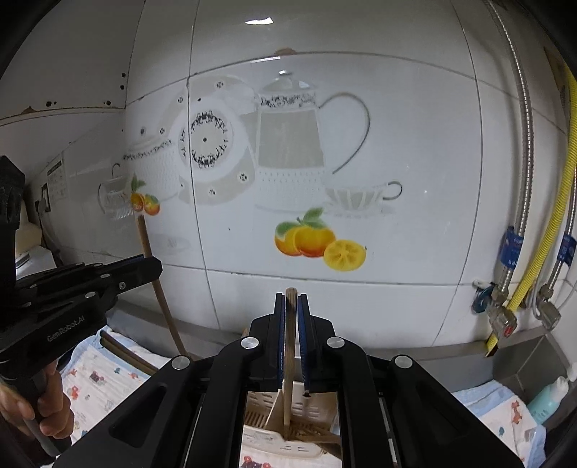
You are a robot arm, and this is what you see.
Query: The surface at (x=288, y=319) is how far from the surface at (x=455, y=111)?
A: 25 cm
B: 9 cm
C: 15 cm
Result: A
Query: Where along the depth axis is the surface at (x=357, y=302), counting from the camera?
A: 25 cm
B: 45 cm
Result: A
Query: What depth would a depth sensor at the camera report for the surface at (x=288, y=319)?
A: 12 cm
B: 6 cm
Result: A
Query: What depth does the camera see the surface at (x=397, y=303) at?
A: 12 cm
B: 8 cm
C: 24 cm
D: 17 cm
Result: C
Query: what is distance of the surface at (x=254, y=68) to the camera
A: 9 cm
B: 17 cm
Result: B
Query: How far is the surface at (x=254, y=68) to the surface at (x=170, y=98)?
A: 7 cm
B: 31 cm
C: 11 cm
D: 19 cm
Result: C
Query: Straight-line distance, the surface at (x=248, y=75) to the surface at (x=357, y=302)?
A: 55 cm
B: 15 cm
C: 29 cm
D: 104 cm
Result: C
